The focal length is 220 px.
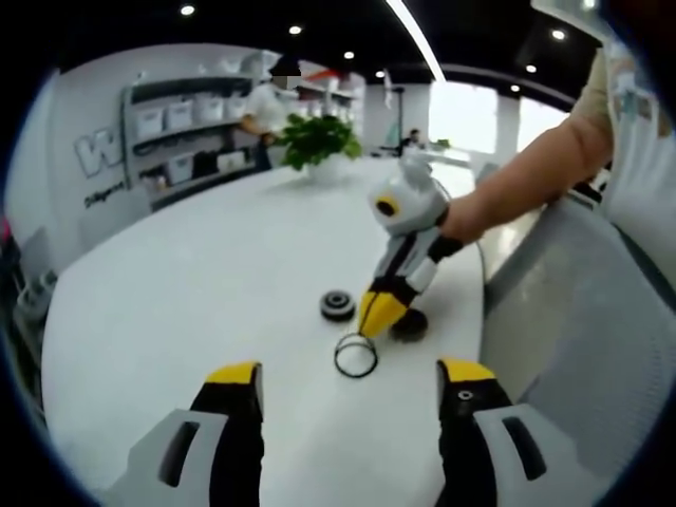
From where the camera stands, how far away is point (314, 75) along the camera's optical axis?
9.030 ft

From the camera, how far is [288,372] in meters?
0.204

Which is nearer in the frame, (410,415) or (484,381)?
(484,381)

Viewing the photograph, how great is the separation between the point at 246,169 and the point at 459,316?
286.8 centimetres

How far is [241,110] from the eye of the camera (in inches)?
69.54

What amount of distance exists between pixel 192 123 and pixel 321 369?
231.5cm

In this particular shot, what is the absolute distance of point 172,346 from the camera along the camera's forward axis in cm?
21.1

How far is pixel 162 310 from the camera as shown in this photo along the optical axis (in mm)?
264

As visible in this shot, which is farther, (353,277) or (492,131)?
(492,131)

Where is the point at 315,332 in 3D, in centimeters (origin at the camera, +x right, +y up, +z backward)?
(-3.5, -8.4, -25.0)

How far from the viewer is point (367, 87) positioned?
3.993 meters

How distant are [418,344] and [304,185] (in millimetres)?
792

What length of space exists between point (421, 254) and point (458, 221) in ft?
0.239

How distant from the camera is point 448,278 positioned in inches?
13.10

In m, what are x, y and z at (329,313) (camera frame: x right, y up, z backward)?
(-0.019, -0.062, -0.256)

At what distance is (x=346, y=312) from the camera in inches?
10.18

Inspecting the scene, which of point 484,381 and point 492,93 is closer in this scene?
point 484,381
